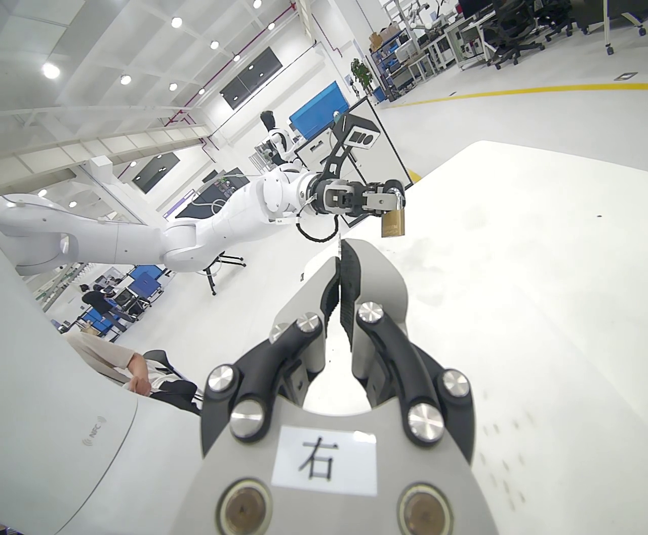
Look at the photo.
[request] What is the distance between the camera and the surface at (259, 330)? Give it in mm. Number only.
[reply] 2238
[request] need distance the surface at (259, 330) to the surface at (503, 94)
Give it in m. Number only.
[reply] 3.679
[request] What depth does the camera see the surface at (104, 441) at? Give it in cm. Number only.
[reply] 28.9
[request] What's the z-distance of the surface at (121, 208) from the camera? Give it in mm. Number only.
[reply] 4491
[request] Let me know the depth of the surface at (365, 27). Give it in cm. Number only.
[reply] 490.9
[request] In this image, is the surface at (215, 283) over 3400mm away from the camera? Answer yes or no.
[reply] Yes
